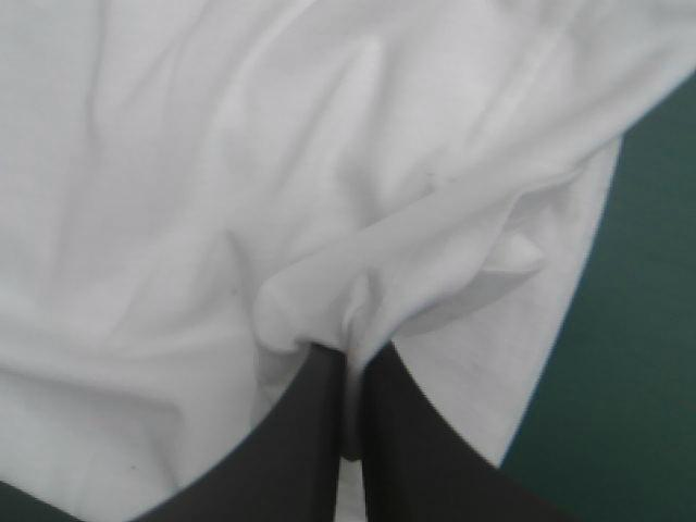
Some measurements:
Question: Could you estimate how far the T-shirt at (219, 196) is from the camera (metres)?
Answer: 0.179 m.

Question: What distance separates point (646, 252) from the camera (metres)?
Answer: 0.163 m.

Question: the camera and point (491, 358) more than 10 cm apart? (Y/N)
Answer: Y.

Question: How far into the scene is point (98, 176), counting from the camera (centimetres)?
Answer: 18.7 cm.

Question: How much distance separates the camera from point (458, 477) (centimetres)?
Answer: 6.9 cm.

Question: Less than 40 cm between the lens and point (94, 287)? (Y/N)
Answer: Y.

